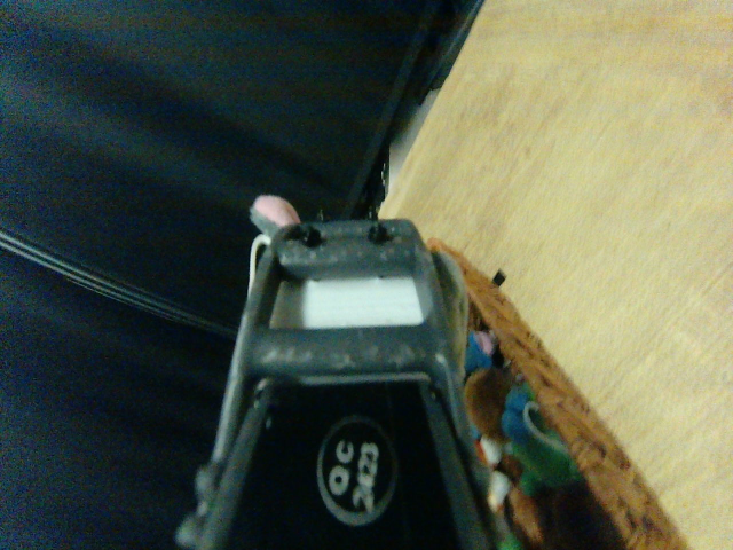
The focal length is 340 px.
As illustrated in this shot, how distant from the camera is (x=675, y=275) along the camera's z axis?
18.8cm

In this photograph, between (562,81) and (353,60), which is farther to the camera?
(353,60)

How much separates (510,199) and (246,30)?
0.52 m

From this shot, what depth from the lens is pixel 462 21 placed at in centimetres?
64.0

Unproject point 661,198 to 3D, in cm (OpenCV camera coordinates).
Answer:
(21.1, -3.9, 21.0)

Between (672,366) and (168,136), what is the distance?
27.23 inches

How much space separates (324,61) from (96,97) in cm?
39.1

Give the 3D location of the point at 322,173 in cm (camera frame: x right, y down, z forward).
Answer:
(-3.5, -17.1, 68.1)

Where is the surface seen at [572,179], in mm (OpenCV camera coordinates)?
(203, -68, 282)

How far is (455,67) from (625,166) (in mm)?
466

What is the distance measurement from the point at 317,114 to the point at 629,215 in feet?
1.78

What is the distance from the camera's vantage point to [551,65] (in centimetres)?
35.9

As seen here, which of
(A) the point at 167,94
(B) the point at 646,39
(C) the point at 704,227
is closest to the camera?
(C) the point at 704,227

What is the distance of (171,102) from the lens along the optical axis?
0.57m

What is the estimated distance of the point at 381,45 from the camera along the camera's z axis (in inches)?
24.90

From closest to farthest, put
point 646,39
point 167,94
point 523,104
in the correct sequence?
point 646,39, point 523,104, point 167,94

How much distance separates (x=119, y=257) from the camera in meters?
0.62

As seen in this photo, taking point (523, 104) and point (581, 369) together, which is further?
point (523, 104)

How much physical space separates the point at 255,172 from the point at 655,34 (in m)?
0.58

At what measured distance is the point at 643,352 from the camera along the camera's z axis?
19.1cm

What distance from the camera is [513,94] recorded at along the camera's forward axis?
0.41 m

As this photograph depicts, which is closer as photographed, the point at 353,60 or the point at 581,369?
the point at 581,369

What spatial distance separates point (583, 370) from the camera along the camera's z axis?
220 mm
